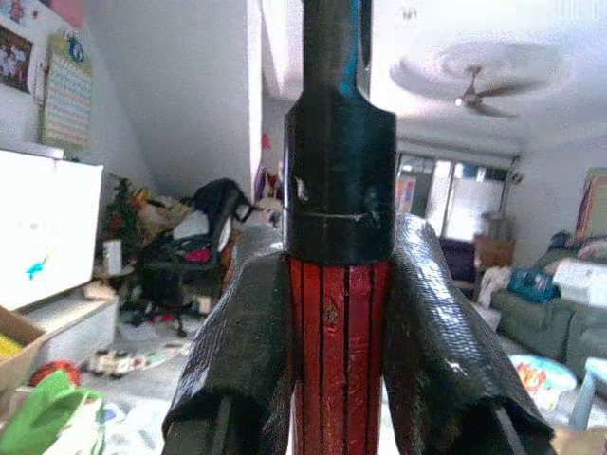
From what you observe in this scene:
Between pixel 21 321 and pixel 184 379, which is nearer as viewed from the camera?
pixel 184 379

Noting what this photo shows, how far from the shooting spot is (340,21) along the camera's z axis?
6.5cm

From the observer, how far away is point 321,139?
6.8cm

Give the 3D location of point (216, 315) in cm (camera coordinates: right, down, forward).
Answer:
(-1.6, 1.6, 6.9)

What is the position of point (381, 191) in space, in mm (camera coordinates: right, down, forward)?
(14, -6, 70)

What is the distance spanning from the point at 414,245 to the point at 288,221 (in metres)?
0.03

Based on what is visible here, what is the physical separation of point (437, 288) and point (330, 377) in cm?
2.9

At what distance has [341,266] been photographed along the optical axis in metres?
0.07

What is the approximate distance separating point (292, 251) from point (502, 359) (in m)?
0.04

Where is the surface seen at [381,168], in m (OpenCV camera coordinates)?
(0.013, -0.011, 0.069)

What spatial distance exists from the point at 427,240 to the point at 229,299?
44mm

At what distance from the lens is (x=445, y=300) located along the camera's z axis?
66mm

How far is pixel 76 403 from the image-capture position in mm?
957

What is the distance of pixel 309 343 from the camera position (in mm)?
77

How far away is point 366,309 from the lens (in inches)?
2.91

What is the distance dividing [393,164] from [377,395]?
0.05 m

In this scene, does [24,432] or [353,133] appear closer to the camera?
[353,133]

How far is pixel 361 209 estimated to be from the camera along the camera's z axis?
0.226ft

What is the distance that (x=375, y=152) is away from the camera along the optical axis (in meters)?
0.07
